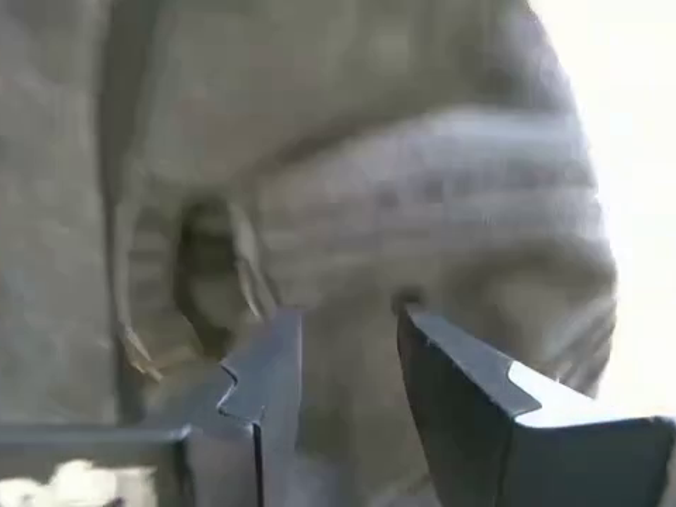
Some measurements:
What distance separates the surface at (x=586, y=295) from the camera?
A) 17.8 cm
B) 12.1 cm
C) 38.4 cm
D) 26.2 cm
B) 12.1 cm
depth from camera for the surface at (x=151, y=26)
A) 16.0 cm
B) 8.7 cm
A) 16.0 cm
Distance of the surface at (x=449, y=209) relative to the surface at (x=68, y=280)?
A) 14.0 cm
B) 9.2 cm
A) 14.0 cm
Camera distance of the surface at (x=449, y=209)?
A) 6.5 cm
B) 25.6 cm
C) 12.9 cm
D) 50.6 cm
C) 12.9 cm
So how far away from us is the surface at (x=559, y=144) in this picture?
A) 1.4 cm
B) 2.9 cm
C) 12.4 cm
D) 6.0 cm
C) 12.4 cm
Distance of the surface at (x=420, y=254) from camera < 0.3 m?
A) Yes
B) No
A) Yes
